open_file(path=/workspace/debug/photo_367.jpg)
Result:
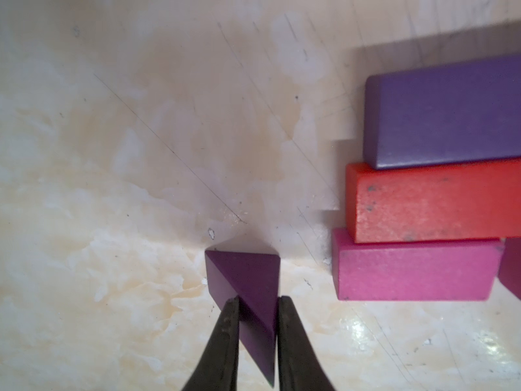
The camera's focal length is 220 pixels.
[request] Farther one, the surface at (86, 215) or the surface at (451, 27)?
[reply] the surface at (86, 215)
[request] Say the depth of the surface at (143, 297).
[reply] 14.1 centimeters
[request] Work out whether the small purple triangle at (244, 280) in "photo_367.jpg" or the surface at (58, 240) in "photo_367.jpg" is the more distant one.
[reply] the surface at (58, 240) in "photo_367.jpg"
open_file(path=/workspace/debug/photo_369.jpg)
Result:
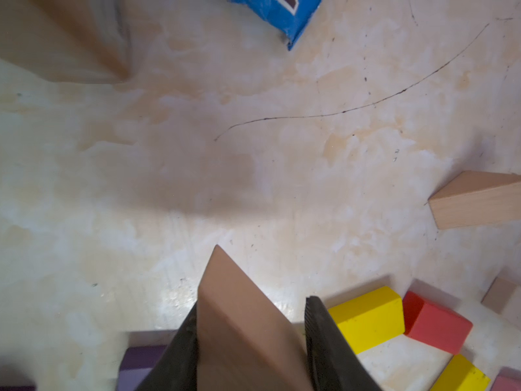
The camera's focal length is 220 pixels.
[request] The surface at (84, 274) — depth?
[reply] 12.5 centimeters
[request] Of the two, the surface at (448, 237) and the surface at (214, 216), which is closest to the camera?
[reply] the surface at (214, 216)
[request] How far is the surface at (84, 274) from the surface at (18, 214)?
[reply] 4.5 centimeters
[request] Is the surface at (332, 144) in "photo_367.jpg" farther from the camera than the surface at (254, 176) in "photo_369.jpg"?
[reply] nope
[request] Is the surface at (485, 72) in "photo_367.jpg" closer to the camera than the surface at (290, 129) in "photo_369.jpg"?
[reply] yep
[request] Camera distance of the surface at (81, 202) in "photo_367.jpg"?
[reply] 11.8 centimeters
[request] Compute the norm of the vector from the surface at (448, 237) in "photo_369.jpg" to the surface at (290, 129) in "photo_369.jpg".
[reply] 16.2 centimeters
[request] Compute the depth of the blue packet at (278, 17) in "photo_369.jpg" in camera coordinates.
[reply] 11.4 centimeters
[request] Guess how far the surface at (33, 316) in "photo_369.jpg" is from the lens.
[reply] 12.3 centimeters
